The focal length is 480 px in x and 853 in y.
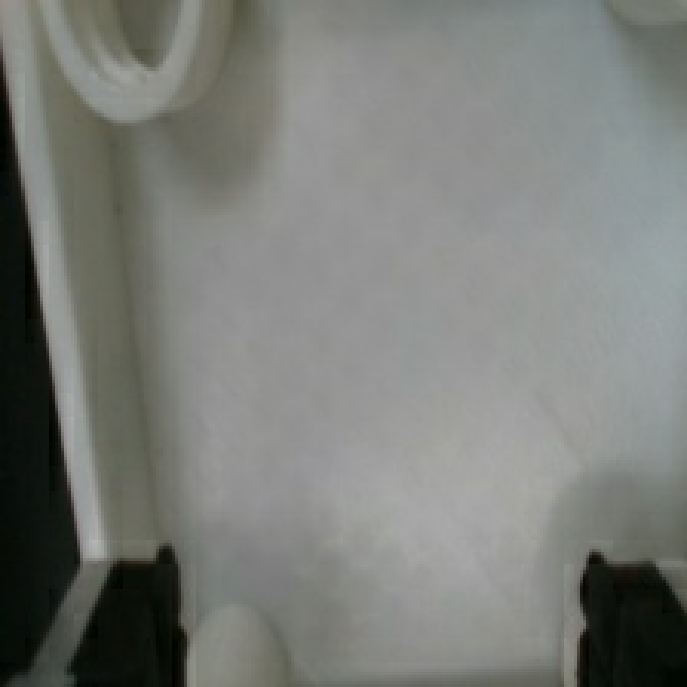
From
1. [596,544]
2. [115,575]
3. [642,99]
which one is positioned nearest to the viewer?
[115,575]

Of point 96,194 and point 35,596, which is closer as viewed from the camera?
point 96,194

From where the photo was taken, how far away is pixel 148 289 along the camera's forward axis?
5.15 inches

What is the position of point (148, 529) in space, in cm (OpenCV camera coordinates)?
(-5.7, 3.1, 13.9)

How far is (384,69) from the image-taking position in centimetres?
11.9

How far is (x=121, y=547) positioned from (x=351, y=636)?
0.067 meters

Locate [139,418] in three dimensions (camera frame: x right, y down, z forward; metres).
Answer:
(-0.058, 0.013, 0.135)

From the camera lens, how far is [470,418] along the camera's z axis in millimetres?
134

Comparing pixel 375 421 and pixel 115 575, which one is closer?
pixel 115 575

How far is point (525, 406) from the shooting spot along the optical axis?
133mm

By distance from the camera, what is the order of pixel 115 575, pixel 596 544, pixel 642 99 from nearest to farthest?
pixel 115 575 → pixel 642 99 → pixel 596 544

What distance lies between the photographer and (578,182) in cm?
12.2

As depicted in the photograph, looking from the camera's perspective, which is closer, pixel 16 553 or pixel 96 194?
pixel 96 194

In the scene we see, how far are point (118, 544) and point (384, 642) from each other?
0.077 meters

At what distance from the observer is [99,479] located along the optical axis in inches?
4.48

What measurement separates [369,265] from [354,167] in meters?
0.015

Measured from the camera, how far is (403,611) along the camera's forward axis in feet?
0.479

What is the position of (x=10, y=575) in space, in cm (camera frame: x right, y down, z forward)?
(-10.4, 4.1, 14.9)

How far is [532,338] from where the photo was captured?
0.424 ft

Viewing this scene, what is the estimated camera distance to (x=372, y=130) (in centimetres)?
12.1

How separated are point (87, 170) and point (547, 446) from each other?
4.89 inches

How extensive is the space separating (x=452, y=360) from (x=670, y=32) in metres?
0.067

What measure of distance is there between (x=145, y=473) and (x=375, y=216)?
77 millimetres
